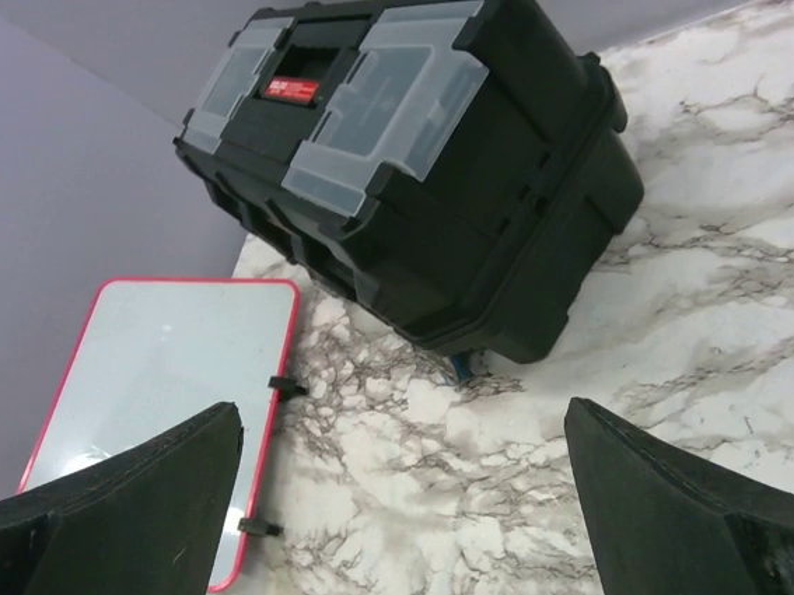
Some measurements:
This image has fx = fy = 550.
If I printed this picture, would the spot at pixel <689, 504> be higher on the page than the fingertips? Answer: No.
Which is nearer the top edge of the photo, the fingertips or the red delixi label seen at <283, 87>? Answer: The red delixi label seen at <283, 87> is closer to the top edge than the fingertips.
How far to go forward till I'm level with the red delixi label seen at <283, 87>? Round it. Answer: Close to 0.36 m.
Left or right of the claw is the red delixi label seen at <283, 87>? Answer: Easy: left.
